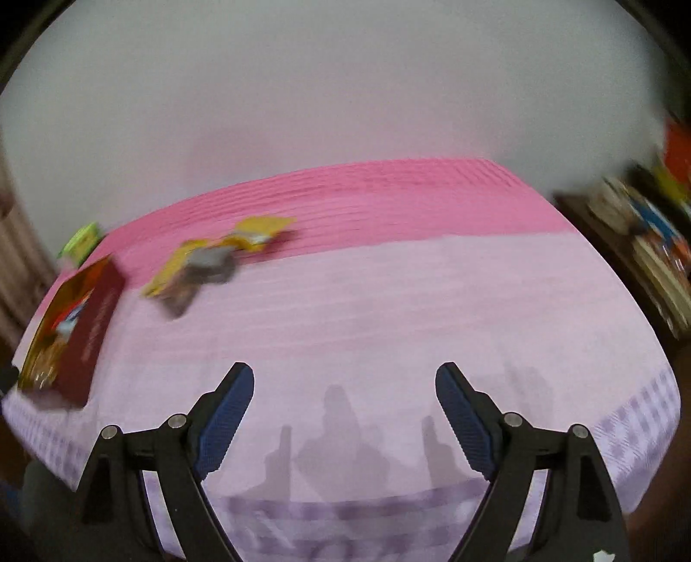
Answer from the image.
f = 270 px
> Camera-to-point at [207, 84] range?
0.341 m
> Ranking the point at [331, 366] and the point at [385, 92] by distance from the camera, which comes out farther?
the point at [385, 92]
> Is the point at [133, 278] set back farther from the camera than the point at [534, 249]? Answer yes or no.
yes
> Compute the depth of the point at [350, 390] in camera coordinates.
0.177 m
